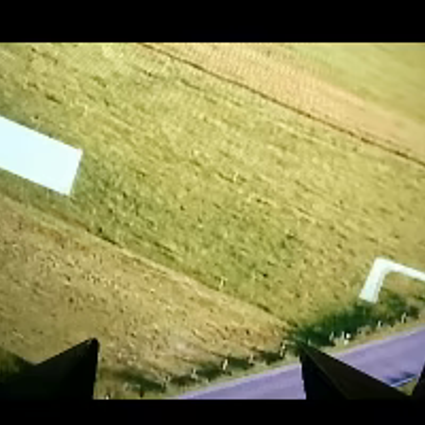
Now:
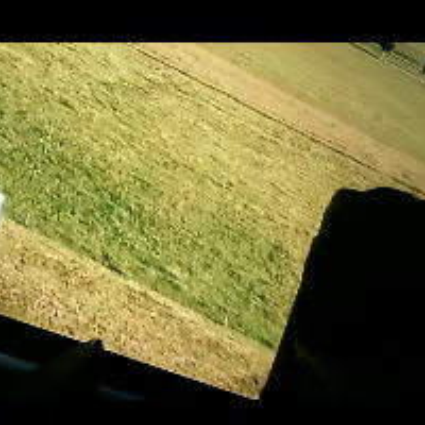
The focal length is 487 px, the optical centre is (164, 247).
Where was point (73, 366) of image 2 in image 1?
on the gripper
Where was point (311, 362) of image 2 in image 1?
on the gripper
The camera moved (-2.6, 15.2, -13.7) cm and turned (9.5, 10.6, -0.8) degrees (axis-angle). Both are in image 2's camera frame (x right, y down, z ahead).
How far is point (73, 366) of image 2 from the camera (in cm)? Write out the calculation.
Match in image 1: it moves with the camera, so can't triangulate
Estimated depth ≈ 13.7 cm
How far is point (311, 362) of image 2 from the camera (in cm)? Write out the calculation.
Match in image 1: it moves with the camera, so can't triangulate
Estimated depth ≈ 14.3 cm
